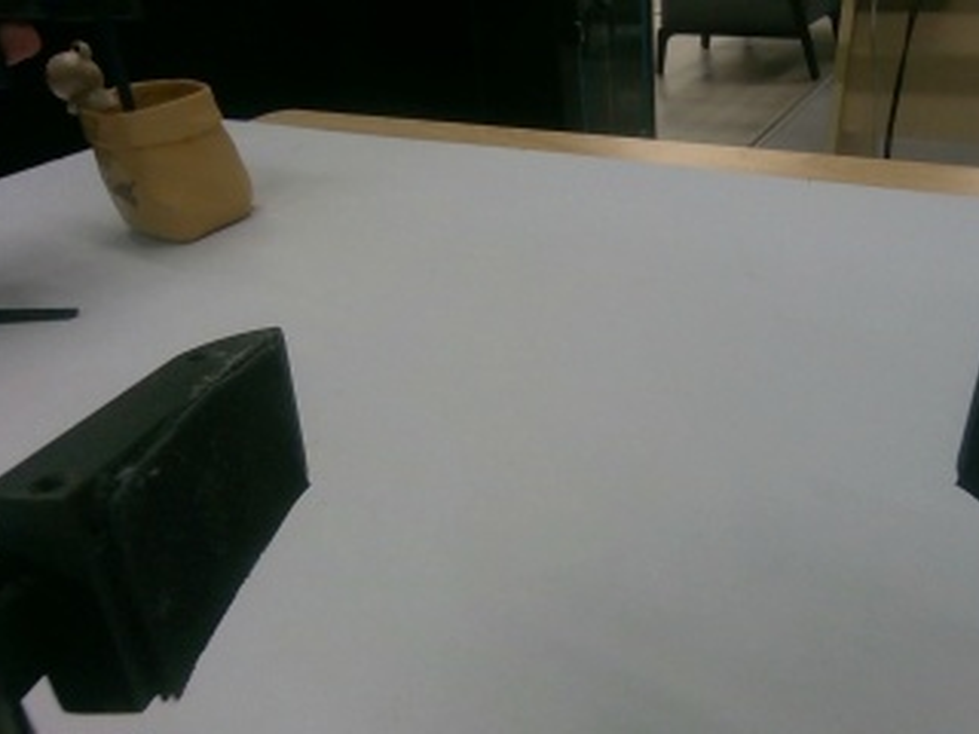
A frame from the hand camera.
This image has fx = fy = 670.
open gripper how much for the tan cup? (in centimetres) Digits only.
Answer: 7.1
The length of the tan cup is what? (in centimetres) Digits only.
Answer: 10.2
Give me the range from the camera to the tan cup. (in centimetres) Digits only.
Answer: 37.6
